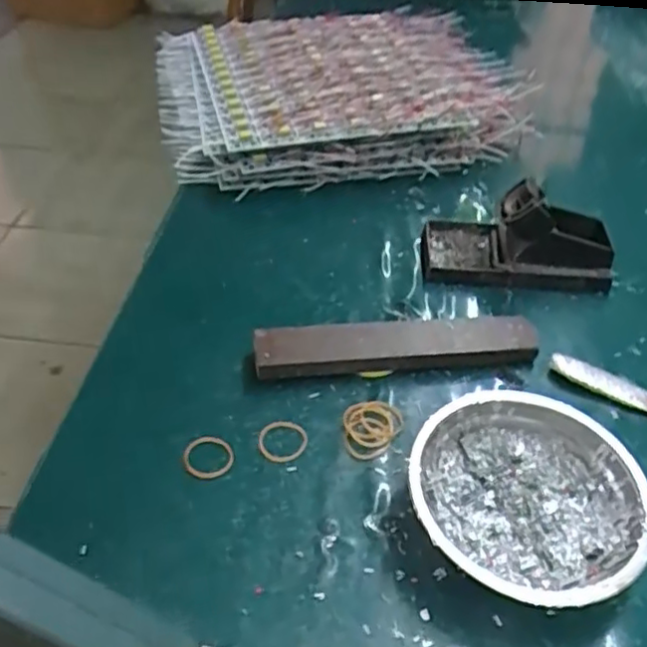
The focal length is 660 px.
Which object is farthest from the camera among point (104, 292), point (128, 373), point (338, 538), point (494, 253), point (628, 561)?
point (104, 292)

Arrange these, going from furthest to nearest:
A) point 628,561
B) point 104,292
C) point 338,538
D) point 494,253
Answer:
point 104,292
point 494,253
point 338,538
point 628,561

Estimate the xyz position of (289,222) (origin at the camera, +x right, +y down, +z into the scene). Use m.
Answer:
(-0.030, -0.089, 0.579)

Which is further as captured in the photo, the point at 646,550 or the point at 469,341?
the point at 469,341

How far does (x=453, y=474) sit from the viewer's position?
39.1cm

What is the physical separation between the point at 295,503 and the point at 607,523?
0.17 m

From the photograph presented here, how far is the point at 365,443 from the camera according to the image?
419mm

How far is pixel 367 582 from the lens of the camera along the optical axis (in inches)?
13.83

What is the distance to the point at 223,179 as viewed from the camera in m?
0.61

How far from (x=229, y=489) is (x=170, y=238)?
230 mm

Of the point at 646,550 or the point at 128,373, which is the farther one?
the point at 128,373

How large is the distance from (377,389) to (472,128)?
31.3 centimetres

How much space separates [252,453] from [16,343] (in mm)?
1155

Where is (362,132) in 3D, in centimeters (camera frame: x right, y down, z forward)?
(3.6, -17.3, 59.8)

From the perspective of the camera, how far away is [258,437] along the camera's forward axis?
1.380 feet

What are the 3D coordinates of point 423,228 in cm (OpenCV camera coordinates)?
(8.8, -8.4, 58.1)

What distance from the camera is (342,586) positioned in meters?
0.35

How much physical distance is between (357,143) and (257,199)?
10.6cm

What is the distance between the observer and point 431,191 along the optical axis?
63.0cm

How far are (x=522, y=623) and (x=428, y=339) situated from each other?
0.19 metres

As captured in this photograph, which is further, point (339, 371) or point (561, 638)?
point (339, 371)

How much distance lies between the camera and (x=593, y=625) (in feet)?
1.12

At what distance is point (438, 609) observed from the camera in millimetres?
343
